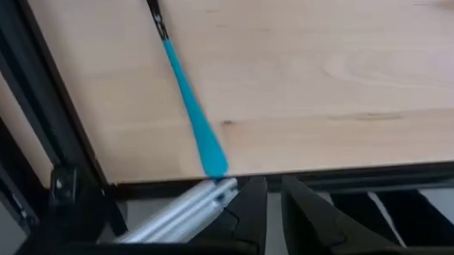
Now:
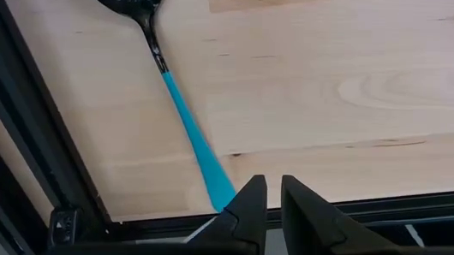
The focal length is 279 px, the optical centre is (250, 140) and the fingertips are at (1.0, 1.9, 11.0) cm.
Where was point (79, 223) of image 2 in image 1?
[78, 181]
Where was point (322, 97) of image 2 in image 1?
[310, 71]
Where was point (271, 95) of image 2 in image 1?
[263, 67]
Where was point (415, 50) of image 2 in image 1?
[396, 31]
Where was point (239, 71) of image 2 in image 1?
[235, 42]
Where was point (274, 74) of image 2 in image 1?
[267, 47]
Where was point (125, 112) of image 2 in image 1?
[125, 77]
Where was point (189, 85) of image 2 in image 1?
[187, 54]
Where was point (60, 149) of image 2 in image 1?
[61, 110]
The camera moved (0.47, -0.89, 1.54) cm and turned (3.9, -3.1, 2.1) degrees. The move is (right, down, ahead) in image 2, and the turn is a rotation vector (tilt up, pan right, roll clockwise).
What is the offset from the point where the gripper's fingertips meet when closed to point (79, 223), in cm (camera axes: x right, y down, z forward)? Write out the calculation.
Match in image 1: (78, 181)
Lens distortion: small
Without the rotation = (78, 181) rotated by (-3.9, 3.1, -2.1) degrees = (98, 205)
Shift in x = 98 - 79 = 19 px
Pixels from centre = 98 - 250 = -152 px
Depth = (focal length · move right - pixels from centre · move ahead) / shift = (279 · 0.47 - (-152) · 1.54) / 19 = (131.13 - (-234.08)) / 19 = 365.21 / 19 = 19.2 cm
Right of the camera ≈ -12.0 cm
Down from the camera ≈ 5.8 cm
Offset = (right, down, depth) - fingertips = (-12.0, 5.8, 19.2) - (1.0, 1.9, 11.0) = (-13.0, 3.9, 8.2) cm
If I closed now, would that point be between the fingertips? no
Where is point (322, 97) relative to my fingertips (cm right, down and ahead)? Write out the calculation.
Match in image 1: (310, 71)
Lens distortion: small
Without the rotation = (310, 71) rotated by (-3.9, 3.1, -2.1) degrees = (323, 88)
Shift in y = 88 - 97 = -9 px, too small to triangulate
Depth ≈ 17.4 cm
Right of the camera = (x - centre x) · depth / focal length = (322 - 250) · 17.4 / 279 = 4.5 cm
Down from the camera = (y - centre y) · depth / focal length = (97 - 140) · 17.4 / 279 = -2.7 cm
Offset = (right, down, depth) - fingertips = (4.5, -2.7, 17.4) - (1.0, 1.9, 11.0) = (3.5, -4.6, 6.4) cm
If I closed now, would that point be between the fingertips? no
